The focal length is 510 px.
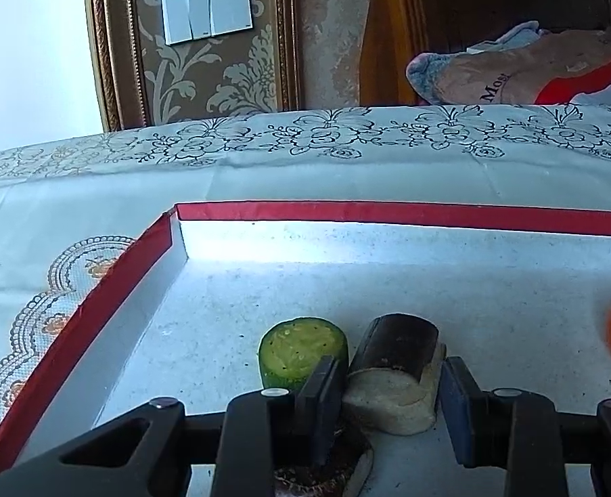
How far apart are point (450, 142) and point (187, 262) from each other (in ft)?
0.860

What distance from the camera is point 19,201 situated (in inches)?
15.45

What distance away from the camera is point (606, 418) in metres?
0.078

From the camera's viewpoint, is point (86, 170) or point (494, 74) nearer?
point (86, 170)

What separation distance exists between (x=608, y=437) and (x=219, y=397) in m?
0.156

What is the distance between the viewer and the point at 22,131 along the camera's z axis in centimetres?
70.1

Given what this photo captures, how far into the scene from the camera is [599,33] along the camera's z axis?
5.154 feet

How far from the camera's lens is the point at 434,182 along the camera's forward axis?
0.359 m

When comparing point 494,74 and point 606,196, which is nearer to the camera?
point 606,196

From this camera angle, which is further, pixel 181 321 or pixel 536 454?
pixel 181 321

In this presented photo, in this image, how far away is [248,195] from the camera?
14.07 inches

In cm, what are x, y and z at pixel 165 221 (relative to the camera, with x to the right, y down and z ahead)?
(-7.5, -1.4, 26.4)

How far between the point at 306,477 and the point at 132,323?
129 millimetres

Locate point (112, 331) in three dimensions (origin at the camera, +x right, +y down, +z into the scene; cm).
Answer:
(-8.9, 3.7, 21.8)

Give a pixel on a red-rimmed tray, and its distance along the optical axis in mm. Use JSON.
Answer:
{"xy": [437, 212], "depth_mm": 255}

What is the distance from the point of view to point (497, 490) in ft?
0.491

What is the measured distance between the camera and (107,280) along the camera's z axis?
0.221 metres

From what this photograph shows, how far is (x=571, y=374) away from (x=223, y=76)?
0.816 metres
